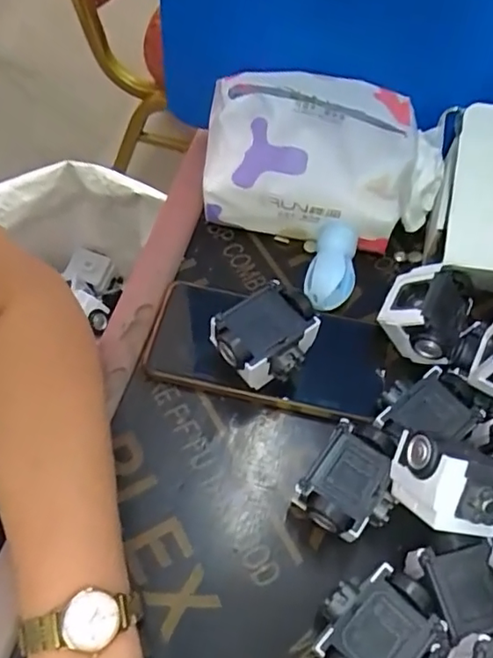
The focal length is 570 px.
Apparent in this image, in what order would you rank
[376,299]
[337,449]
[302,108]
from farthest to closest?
[376,299] > [302,108] > [337,449]

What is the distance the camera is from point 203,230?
45.6 cm

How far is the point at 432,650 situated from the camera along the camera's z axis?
27.3 centimetres

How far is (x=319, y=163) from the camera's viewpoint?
15.70 inches

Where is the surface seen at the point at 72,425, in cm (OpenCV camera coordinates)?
(-9.4, 5.2, 31.0)

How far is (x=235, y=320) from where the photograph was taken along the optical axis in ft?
1.145

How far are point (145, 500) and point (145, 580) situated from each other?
4.6 centimetres

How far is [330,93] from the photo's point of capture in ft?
1.289

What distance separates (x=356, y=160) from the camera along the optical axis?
1.308ft

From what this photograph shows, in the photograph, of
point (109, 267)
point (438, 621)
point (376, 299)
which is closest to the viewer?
point (438, 621)

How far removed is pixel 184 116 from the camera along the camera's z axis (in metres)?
0.479

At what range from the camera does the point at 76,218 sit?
69.1 centimetres

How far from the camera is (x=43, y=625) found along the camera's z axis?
26.7 cm

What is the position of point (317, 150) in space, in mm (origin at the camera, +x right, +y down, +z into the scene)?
(49, -121, 396)

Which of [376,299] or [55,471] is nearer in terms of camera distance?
[55,471]

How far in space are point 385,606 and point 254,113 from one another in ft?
1.037

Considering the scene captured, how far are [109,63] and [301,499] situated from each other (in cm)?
97.8

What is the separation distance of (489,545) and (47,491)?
23.8cm

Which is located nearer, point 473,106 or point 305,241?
point 473,106

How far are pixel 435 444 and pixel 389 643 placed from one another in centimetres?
10.2

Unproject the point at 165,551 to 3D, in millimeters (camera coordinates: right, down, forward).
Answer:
(-47, 130, 331)

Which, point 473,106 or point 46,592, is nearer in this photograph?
point 46,592

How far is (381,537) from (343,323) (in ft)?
0.486
